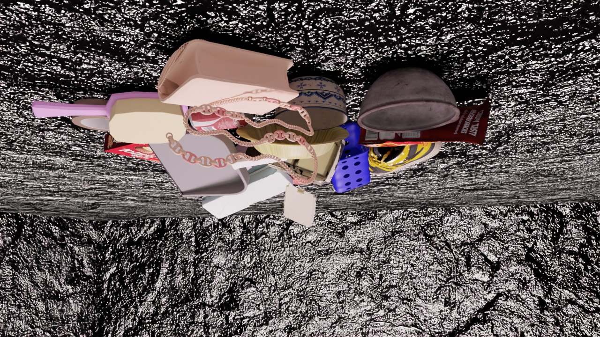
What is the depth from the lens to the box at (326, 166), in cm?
81.7
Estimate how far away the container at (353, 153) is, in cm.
88.3
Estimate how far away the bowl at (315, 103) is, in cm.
65.7
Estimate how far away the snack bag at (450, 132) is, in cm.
73.5
